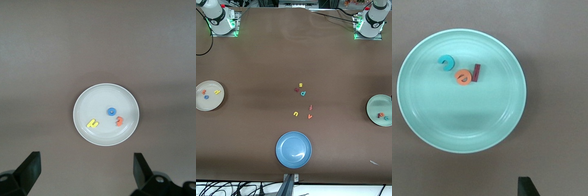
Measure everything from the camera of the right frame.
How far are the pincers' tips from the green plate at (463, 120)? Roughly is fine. 22 cm in a straight line.
